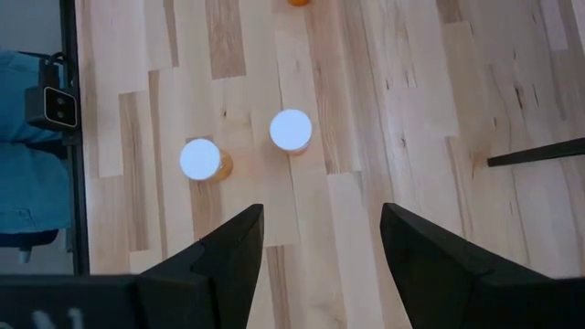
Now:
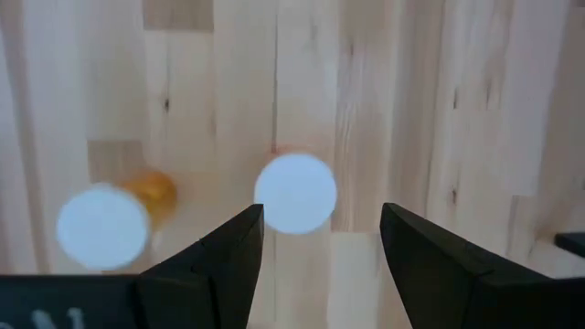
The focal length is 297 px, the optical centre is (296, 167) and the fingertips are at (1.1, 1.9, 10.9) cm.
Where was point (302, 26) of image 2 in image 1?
[291, 62]
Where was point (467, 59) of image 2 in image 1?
[388, 63]
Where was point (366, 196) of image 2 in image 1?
[345, 148]
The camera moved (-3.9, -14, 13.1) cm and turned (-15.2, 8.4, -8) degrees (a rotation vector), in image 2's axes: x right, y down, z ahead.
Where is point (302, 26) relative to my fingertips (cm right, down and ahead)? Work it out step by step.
Same point in image 1: (291, 62)
Lens distortion: small
With the camera's turn undone = (291, 62) rotated by (15.2, -8.4, 8) degrees = (266, -43)
Shift in y = -43 - 26 = -69 px
Pixels from centre = -43 - 167 = -210 px
Depth = (focal length * move down - pixels from centre * move ahead) / shift = (297 * (-14) - (-210) * 13.1) / (-69) = (-4158 - (-2751)) / (-69) = -1407 / (-69) = 20.4 cm
Right of the camera = (x - centre x) * depth / focal length = (302 - 296) * 20.4 / 297 = 0.4 cm
Down from the camera = (y - centre y) * depth / focal length = (26 - 167) * 20.4 / 297 = -9.7 cm
Offset = (right, down, depth) - fingertips = (0.4, -9.7, 20.4) - (1.1, 1.9, 10.9) = (-0.7, -11.6, 9.5) cm
Is that point where the fingertips would close? no
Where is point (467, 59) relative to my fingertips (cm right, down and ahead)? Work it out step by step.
Same point in image 1: (388, 63)
Lens distortion: small
With the camera's turn undone = (388, 63) rotated by (15.2, -8.4, 8) degrees = (371, -17)
Shift in x = 371 - 467 = -96 px
Pixels from centre = 371 - 296 = 75 px
Depth = (focal length * move right - pixels from centre * move ahead) / shift = (297 * (-3.9) - 75 * 13.1) / (-96) = (-1158.3 - 982.5) / (-96) = -2140.8 / (-96) = 22.3 cm
Right of the camera ~ 13.0 cm
Down from the camera ~ -8.2 cm
Offset = (right, down, depth) - fingertips = (13.0, -8.2, 22.3) - (1.1, 1.9, 10.9) = (11.9, -10.1, 11.4) cm
Is that point where the fingertips would close? no
